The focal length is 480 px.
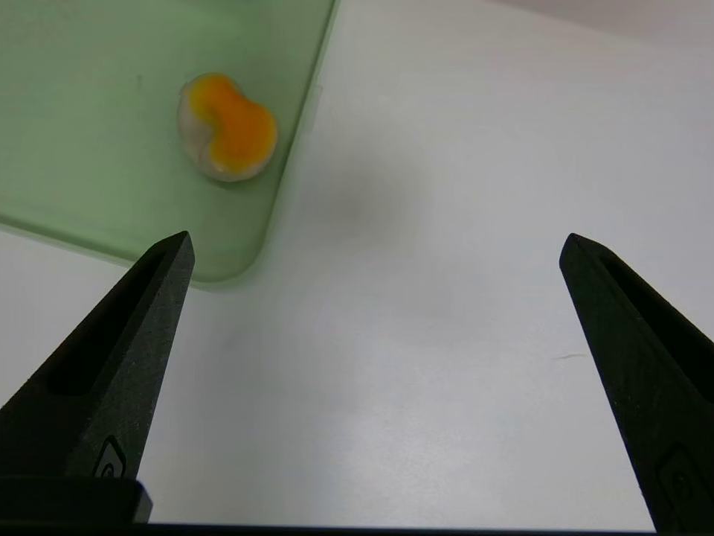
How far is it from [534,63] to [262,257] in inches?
8.40

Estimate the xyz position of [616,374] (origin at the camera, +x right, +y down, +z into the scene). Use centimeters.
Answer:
(5.0, 2.0, 9.4)

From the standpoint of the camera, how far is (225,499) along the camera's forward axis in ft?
0.949

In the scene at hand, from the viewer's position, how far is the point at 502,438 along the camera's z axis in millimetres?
300

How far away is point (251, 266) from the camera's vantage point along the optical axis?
0.297m

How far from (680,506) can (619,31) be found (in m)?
0.331

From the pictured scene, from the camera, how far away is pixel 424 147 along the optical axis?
1.010 ft

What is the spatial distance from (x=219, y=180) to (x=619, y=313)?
0.831 ft

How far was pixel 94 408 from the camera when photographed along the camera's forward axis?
0.068 meters

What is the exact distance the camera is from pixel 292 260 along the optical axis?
0.299m

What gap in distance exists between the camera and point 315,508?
0.292 meters

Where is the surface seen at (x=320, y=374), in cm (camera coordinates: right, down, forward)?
(-2.3, 6.6, 29.6)

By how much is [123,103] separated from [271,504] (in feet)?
0.871

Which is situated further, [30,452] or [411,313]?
[411,313]

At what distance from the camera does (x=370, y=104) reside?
0.308 metres

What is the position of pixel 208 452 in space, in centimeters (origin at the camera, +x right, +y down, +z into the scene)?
(-9.1, 11.3, 29.0)

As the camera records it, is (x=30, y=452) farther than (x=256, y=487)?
No

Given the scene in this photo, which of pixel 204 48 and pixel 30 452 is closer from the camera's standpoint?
pixel 30 452

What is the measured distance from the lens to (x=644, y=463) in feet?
0.278

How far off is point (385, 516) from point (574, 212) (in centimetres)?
22.2

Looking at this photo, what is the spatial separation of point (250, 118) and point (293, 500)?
0.741 feet
